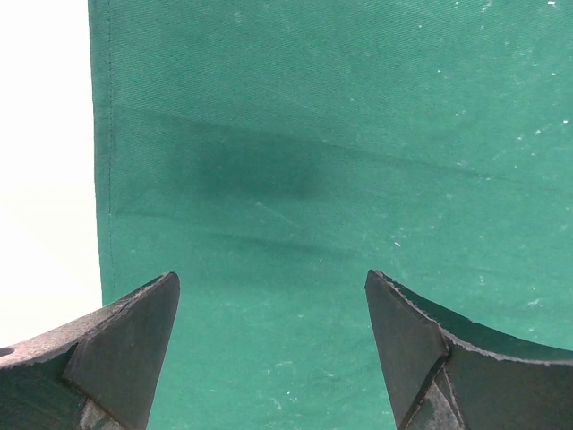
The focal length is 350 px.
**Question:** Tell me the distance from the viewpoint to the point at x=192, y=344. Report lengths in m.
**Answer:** Around 0.228 m.

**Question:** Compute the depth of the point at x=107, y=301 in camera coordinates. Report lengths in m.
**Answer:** The point at x=107, y=301 sits about 0.205 m away.

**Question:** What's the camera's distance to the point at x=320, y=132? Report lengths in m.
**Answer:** Roughly 0.168 m from the viewpoint.

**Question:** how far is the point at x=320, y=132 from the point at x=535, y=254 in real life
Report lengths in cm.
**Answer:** I'd say 16.3 cm.

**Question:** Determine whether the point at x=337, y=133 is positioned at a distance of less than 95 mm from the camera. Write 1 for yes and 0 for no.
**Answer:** 0

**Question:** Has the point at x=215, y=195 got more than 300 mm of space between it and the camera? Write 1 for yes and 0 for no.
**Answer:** 0

